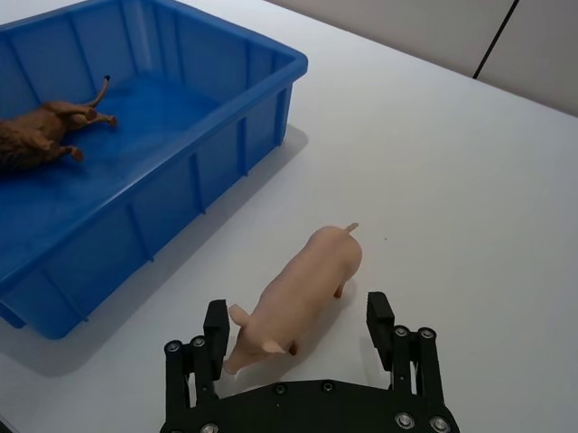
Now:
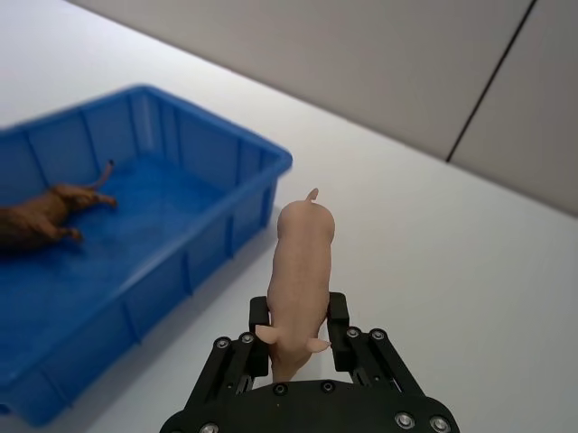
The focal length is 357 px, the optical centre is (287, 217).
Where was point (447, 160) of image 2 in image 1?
[474, 77]
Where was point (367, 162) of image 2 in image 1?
[386, 79]
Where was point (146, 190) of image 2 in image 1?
[148, 110]
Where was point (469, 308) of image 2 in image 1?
[500, 224]
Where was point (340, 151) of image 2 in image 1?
[356, 68]
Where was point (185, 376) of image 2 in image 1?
[202, 292]
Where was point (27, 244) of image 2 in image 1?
[24, 162]
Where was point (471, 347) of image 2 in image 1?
[504, 262]
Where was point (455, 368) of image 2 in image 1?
[487, 282]
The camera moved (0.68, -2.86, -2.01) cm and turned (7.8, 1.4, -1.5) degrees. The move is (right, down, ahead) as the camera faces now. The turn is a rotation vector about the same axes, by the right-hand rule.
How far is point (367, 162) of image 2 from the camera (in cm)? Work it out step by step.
Match in image 1: (386, 79)
Lens distortion: small
Without the rotation = (386, 79) rotated by (-7.8, -1.4, 1.5) degrees = (376, 135)
Shift in y = 135 - 162 = -27 px
Pixels from centre = 135 - 217 = -82 px
Depth = (focal length * move down - pixels from centre * move ahead) / shift = (357 * (-2.86) - (-82) * (-2.01)) / (-27) = (-1021.02 - 164.82) / (-27) = -1185.84 / (-27) = 43.9 cm
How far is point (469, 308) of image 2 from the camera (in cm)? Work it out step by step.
Match in image 1: (500, 224)
Lens distortion: small
Without the rotation = (500, 224) rotated by (-7.8, -1.4, 1.5) degrees = (490, 278)
Shift in y = 278 - 308 = -30 px
Pixels from centre = 278 - 217 = 61 px
Depth = (focal length * move down - pixels from centre * move ahead) / shift = (357 * (-2.86) - 61 * (-2.01)) / (-30) = (-1021.02 - (-122.61)) / (-30) = -898.41 / (-30) = 29.9 cm
